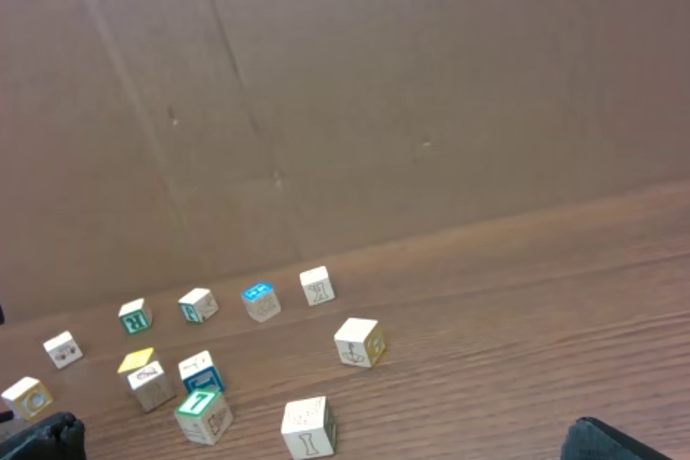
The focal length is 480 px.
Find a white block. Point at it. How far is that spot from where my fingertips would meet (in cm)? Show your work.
Where the fingertips would meet: pixel (334, 440), depth ~ 9.5 cm
White block: pixel (308, 426), depth ~ 32.6 cm
Forward = object depth - fingertip depth = 32.6 - 9.5 = 23.1 cm
Right of the fingertips ~ -1.9 cm
Down from the fingertips ~ 7.6 cm
Total distance = sqrt(forward**2 + right**2 + down**2) = sqrt(23.1**2 + (-1.9)**2 + 7.6**2) = 24.4 cm
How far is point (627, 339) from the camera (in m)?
0.353
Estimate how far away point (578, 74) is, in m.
0.525
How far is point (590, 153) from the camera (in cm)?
56.1
